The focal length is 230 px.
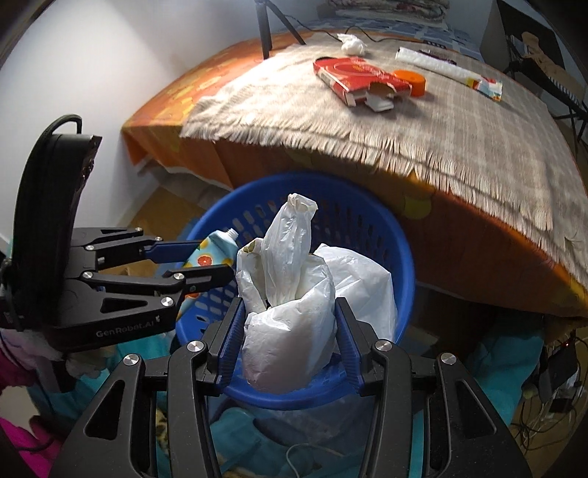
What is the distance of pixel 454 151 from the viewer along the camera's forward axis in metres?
0.16

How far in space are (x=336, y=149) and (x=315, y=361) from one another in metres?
0.17

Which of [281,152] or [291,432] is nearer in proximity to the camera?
[281,152]

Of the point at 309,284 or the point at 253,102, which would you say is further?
the point at 253,102

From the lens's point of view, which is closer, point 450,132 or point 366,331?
point 366,331

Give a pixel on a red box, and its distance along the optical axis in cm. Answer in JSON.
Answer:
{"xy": [353, 75], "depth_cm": 21.2}

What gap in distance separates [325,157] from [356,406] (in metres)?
0.40

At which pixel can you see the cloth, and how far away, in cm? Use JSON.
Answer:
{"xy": [458, 121], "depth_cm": 17.6}

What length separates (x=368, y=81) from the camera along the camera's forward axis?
0.20m

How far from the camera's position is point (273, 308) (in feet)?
0.33

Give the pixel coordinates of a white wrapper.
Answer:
[437,66]

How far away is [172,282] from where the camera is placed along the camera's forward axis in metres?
0.12

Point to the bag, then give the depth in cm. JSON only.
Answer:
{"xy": [294, 312], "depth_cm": 9.5}

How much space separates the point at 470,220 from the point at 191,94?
571 millimetres

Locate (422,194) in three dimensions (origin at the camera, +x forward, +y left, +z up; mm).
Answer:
(165, -113, 42)

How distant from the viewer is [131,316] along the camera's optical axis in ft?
0.27

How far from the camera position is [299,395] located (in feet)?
0.52

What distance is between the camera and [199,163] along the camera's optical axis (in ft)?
1.39

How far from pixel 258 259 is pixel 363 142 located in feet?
0.50

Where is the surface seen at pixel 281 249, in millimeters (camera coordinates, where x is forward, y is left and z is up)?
(112, 4, -3)

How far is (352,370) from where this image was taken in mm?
72

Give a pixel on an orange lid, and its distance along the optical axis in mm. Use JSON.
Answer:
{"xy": [411, 78], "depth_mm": 194}
